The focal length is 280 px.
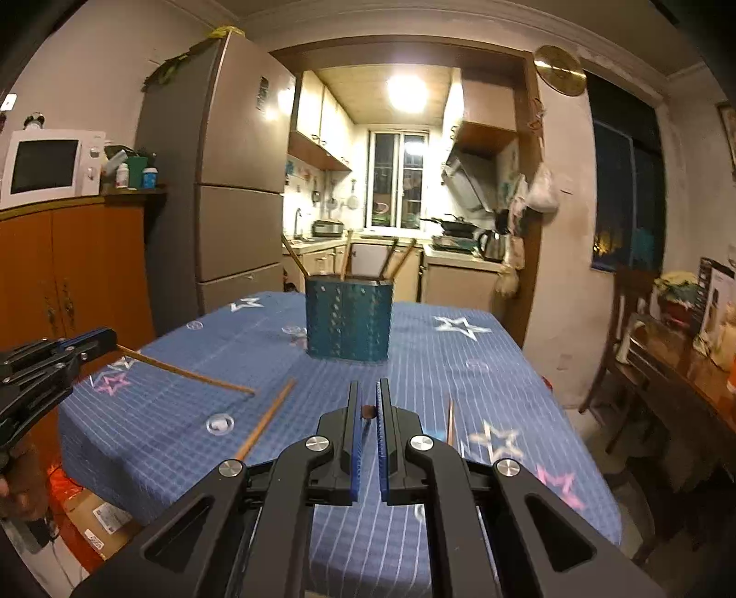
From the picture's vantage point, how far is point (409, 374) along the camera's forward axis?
450 millimetres

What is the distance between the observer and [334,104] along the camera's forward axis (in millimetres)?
2270

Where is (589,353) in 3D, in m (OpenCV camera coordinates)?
(1.360, 0.245, 1.318)

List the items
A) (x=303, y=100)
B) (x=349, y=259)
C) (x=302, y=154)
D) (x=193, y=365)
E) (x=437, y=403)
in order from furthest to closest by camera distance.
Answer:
(x=349, y=259), (x=302, y=154), (x=303, y=100), (x=193, y=365), (x=437, y=403)

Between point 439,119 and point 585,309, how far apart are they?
2734 mm

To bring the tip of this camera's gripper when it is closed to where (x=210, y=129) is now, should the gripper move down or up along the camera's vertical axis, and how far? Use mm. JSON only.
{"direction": "up", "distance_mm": 687}

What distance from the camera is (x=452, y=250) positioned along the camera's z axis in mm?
2125

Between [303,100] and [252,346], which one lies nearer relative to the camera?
[252,346]

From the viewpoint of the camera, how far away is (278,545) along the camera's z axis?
3.7 centimetres

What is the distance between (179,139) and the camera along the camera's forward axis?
2.500 feet

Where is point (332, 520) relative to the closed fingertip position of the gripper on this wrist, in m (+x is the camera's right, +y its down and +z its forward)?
(-0.030, 0.138, 0.062)

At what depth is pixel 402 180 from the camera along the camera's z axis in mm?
3396

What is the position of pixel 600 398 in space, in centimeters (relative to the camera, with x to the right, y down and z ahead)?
(153.3, 55.9, 132.0)

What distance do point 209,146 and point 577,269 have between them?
1.791m

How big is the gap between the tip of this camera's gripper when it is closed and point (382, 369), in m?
0.338

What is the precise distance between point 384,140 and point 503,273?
2.784 m

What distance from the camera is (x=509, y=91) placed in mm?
1212

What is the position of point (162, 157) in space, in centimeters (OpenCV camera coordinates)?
(-83.9, -64.2, 80.3)

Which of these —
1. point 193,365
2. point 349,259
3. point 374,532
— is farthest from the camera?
point 349,259

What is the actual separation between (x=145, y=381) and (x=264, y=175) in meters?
1.053

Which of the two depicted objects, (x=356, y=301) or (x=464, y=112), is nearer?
(x=356, y=301)

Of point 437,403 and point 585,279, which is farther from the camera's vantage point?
point 585,279

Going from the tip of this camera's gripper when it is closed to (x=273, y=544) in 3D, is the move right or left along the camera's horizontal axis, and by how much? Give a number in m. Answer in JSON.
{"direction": "left", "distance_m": 0.018}

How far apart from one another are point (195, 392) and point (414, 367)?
1.159 ft

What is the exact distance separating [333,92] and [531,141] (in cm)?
203.4

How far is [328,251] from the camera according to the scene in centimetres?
231.8

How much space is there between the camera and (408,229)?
11.685 ft
